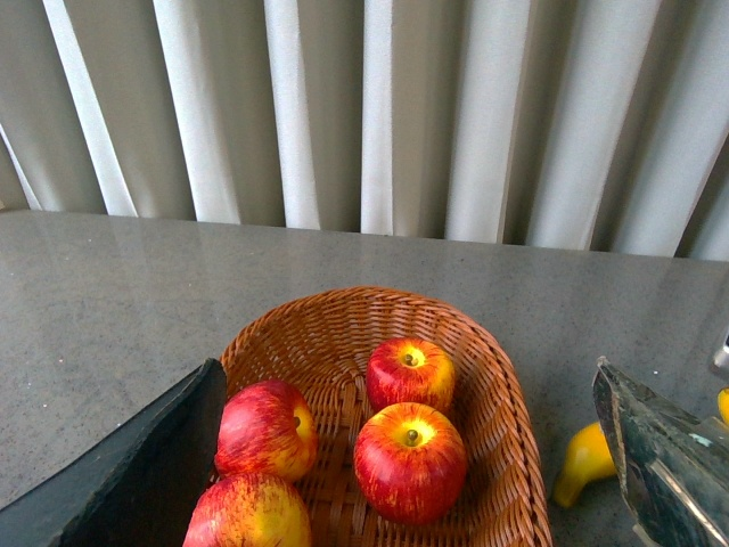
TCP correction for the banana near (588, 460) (inches; count right and up as positive): 6.1, -8.3
remaining TCP advance to the red apple near (408, 369) (inches): 7.0
end effector lateral offset to the apple basket near (314, 342) (inches; positive means right): -2.2
the red apple near (408, 369) left/right of gripper: right
